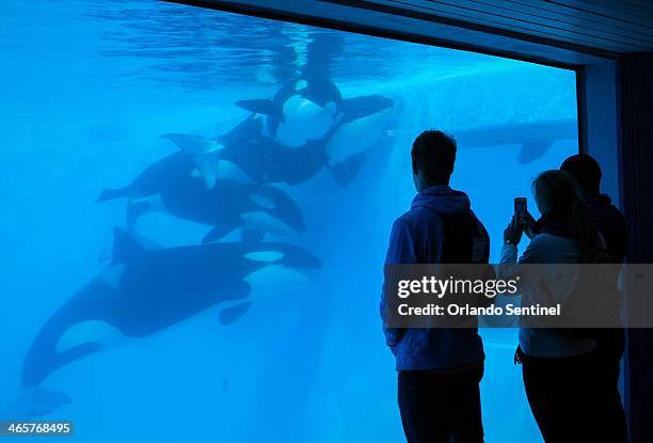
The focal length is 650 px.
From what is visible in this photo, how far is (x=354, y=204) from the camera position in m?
35.6

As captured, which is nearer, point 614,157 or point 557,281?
point 557,281

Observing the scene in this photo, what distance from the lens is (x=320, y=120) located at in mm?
17641

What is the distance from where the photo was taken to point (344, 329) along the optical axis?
39.2 metres

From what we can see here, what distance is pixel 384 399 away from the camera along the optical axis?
3269cm

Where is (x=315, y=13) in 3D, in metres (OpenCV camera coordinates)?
(-0.06, -1.17, 3.65)

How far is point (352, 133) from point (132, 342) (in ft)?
66.0

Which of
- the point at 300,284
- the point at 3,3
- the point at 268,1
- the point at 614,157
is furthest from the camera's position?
the point at 300,284

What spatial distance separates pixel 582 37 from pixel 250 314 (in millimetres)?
29970

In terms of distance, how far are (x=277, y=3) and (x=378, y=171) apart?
3317cm

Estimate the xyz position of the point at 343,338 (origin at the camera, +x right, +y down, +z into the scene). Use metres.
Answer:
(0.97, 6.90, 38.25)

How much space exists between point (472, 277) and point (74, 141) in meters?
31.2

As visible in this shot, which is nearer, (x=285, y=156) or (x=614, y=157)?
(x=614, y=157)

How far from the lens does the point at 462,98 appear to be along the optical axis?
25.7 meters

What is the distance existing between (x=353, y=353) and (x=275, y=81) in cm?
2236

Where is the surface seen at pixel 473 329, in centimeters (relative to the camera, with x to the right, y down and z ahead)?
(59, 43, 261)

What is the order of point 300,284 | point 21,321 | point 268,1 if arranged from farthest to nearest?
point 21,321 > point 300,284 > point 268,1

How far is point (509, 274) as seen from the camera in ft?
9.19

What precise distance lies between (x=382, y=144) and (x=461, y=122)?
7514 millimetres

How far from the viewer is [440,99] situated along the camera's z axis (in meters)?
23.8

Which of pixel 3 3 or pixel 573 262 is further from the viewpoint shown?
pixel 3 3

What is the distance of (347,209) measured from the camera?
1455 inches

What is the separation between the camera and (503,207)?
3553cm
